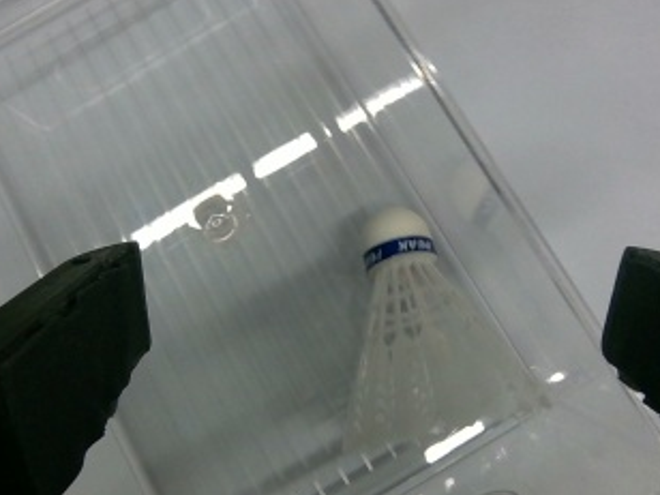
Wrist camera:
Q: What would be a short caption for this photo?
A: Shuttlecock in a clear container
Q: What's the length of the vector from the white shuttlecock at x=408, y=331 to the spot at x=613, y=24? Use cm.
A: Roughly 15.3 cm.
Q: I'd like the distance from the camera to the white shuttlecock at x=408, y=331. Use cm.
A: 18.1 cm.
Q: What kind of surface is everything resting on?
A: It appears to be a plain, pale grey or white surface.
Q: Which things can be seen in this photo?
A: A white shuttlecock with a blue band, a clear plastic container, and two dark gripper fingers are in view.
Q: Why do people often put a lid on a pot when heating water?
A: A lid keeps the heat in, so the water boils sooner.
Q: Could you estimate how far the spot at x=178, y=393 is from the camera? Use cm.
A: It's 18.5 cm away.
